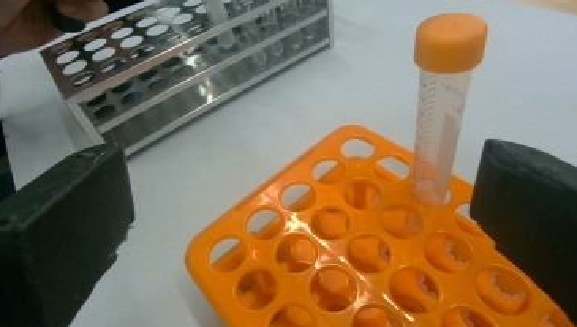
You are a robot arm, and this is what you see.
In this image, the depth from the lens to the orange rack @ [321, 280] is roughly 0.148 metres.
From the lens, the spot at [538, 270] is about 0.072 metres away.
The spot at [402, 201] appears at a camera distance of 0.164 metres.
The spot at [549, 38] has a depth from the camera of 0.316 metres.
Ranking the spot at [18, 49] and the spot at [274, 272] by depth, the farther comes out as the spot at [18, 49].
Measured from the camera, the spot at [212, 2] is 0.262 metres away.
